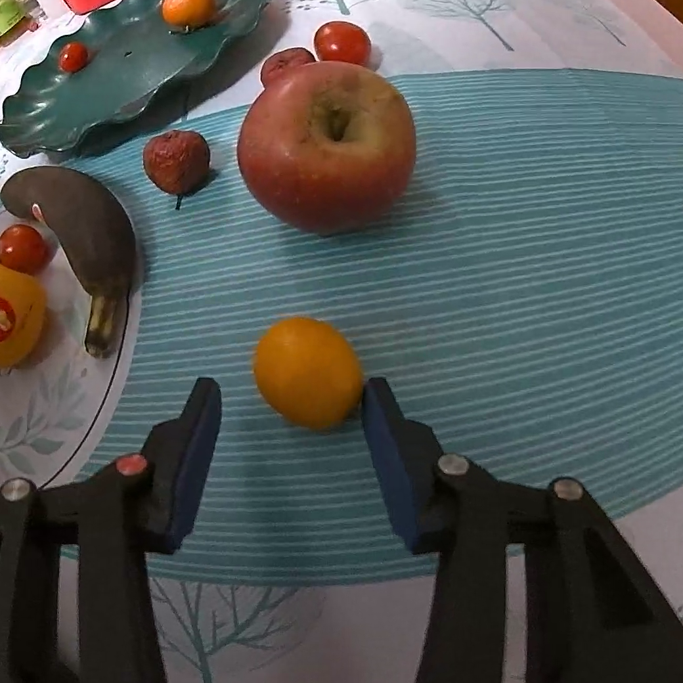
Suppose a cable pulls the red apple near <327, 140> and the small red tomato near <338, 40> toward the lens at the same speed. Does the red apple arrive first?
Yes.

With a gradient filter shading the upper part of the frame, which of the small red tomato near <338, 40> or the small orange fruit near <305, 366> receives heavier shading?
The small red tomato.

